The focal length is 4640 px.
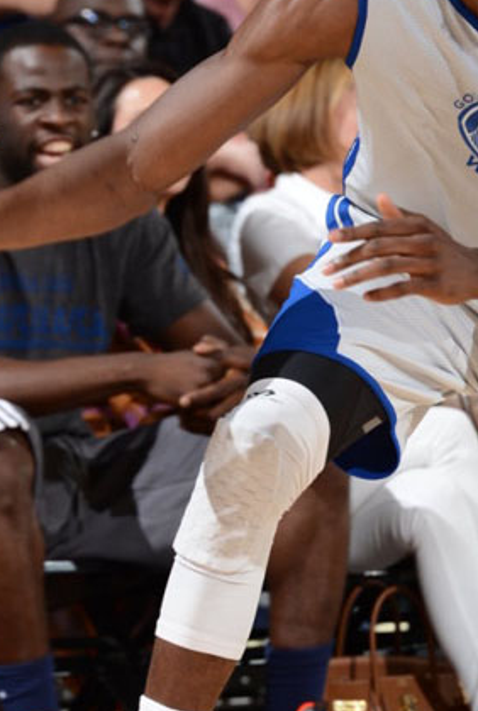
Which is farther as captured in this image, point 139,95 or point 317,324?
point 139,95

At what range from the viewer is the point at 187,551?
594 centimetres

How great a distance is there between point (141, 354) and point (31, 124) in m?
0.61

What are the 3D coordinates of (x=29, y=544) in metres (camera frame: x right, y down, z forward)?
(-0.39, 0.35, 8.68)

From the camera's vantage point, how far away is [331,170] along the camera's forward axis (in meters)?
10.6

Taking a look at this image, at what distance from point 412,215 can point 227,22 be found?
8.09 m

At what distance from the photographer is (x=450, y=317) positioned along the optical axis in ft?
20.9

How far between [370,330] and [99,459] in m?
3.54

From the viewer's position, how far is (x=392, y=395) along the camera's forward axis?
6.21 meters

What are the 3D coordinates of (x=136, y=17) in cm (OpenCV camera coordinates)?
(-28, -91, 1255)

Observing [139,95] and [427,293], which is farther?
[139,95]

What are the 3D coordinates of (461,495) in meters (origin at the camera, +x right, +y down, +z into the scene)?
(0.46, 0.29, 9.58)

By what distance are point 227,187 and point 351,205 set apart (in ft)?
17.8

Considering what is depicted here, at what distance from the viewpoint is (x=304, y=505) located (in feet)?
29.8

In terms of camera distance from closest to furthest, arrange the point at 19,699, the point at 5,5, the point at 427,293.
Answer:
1. the point at 427,293
2. the point at 19,699
3. the point at 5,5

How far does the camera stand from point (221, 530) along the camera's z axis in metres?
5.88

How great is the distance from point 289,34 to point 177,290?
3.83 meters

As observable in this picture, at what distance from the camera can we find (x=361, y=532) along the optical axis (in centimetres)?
970

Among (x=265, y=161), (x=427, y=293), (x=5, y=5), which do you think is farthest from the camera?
(x=5, y=5)

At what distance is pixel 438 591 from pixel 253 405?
139 inches

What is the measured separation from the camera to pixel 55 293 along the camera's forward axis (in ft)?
32.3

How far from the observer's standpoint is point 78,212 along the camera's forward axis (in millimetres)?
6466

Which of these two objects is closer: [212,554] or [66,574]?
[212,554]
